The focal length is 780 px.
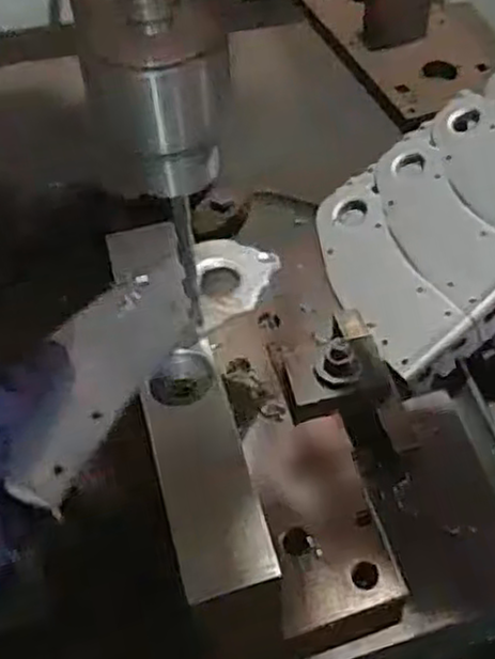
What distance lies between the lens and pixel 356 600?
41.4cm

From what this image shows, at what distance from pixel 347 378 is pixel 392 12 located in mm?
524

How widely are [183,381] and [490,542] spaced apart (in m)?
0.22

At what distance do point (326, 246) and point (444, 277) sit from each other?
3.87 inches

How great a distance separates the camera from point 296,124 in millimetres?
892

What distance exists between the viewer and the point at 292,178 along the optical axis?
91.3 centimetres

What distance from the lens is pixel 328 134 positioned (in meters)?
0.89

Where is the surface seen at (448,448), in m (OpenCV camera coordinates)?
(0.127, 0.074, 0.482)

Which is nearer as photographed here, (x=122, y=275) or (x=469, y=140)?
(x=122, y=275)

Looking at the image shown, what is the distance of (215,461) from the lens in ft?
1.18

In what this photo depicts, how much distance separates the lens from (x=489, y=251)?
1.735 feet

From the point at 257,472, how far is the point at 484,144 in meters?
0.31

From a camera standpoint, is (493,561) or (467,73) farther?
(467,73)

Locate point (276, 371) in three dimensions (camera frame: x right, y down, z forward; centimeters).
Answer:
(1.9, 2.6, 49.6)

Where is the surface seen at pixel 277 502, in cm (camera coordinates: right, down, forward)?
(1.8, 9.7, 44.7)

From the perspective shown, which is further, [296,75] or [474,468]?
[296,75]

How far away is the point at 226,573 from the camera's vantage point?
1.098 feet

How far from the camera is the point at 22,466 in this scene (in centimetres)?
36.0

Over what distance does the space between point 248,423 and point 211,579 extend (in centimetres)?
15.3

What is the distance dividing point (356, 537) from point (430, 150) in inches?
12.52

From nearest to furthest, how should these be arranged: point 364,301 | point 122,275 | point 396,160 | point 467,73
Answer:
point 122,275
point 364,301
point 396,160
point 467,73

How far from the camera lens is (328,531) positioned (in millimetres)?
437

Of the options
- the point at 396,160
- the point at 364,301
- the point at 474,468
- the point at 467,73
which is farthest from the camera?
the point at 467,73
